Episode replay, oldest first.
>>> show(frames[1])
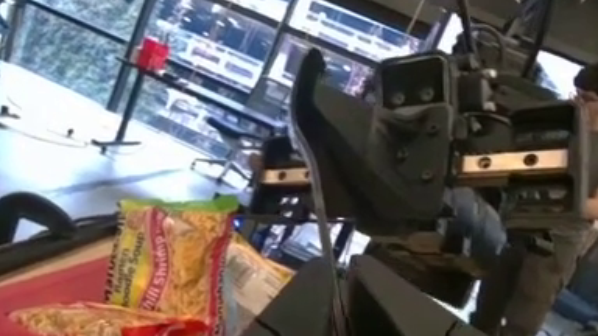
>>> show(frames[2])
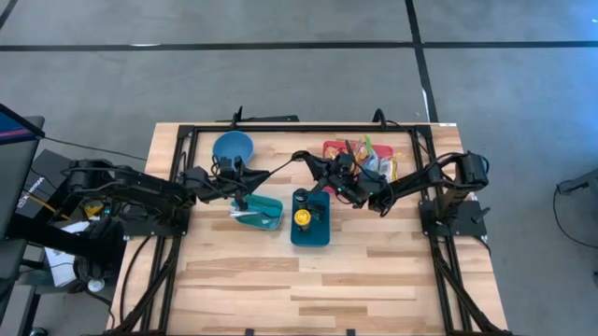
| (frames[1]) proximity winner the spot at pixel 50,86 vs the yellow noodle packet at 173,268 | the yellow noodle packet at 173,268 |
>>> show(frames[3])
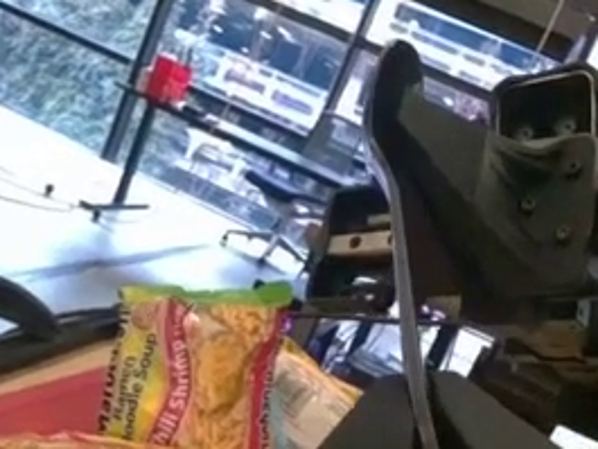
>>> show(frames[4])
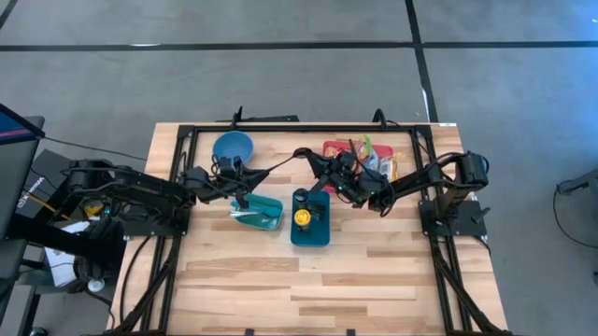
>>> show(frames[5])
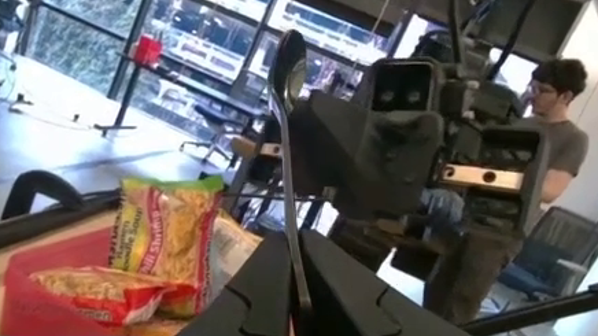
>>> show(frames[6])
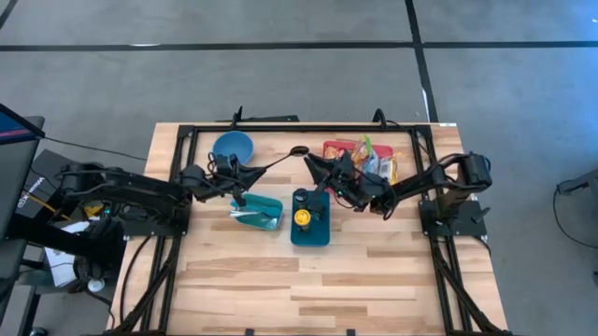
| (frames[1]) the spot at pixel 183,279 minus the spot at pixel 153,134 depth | -412 cm |
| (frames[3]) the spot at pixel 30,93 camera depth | 505 cm |
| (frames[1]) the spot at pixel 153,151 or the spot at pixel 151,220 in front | the spot at pixel 151,220 |
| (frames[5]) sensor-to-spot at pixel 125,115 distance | 447 cm |
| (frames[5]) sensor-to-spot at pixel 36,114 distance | 383 cm |
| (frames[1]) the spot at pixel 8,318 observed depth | 33 cm |
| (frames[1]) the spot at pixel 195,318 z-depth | 40 cm |
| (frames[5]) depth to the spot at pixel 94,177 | 299 cm |
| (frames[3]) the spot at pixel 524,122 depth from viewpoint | 30 cm |
